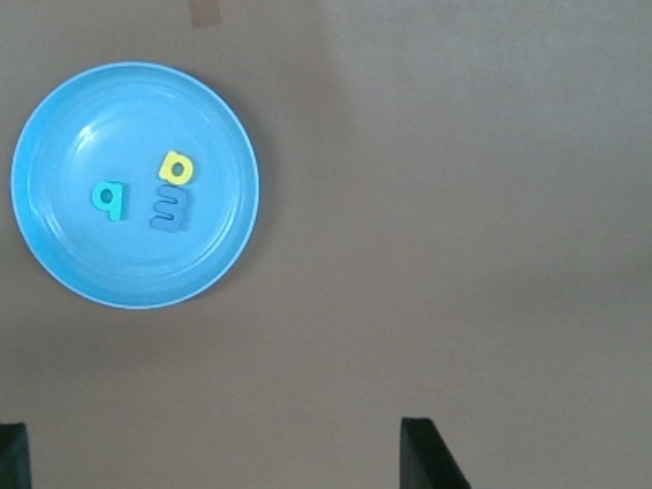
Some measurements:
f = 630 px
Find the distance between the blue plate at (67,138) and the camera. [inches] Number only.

19.1

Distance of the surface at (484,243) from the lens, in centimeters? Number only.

55.3

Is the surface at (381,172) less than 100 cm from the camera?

Yes.

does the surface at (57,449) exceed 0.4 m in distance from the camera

Yes.

